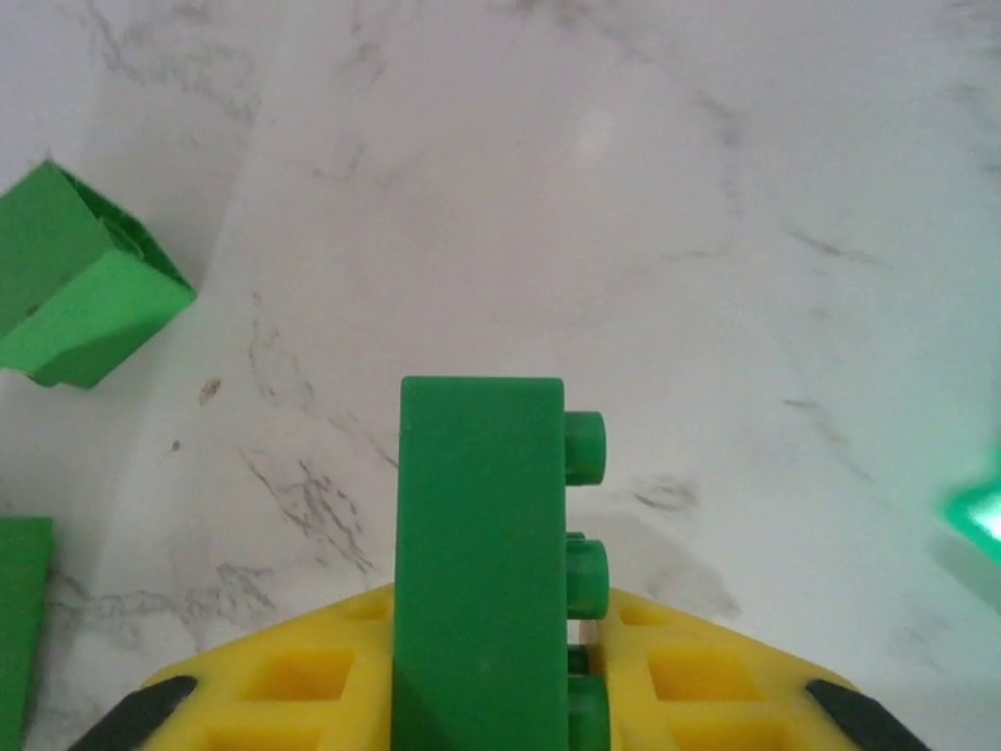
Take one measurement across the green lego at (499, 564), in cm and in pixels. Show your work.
Actual size ~ 2.5 cm
Endpoints: (396, 564), (606, 564)
Apparent size = 606 - 396 = 210 px
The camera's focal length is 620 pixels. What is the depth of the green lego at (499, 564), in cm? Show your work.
Depth = focal length * actual size / apparent size = 620 * 2.5 / 210 = 7.4 cm
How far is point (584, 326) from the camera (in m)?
0.150
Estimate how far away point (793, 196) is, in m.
0.150
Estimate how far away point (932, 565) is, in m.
0.129
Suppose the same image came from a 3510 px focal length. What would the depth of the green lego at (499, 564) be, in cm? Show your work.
Depth = focal length * actual size / apparent size = 3510 * 2.5 / 210 = 41.8 cm
